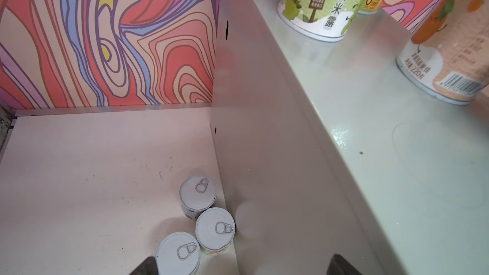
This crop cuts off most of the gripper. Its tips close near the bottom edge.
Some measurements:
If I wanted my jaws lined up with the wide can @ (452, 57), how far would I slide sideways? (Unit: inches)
6.7 inches right

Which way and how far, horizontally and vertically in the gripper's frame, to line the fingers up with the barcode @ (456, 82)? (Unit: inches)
7.1 inches right, 2.9 inches up

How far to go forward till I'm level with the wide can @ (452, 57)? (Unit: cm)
10.3 centimeters

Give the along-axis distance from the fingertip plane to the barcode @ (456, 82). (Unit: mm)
102 millimeters

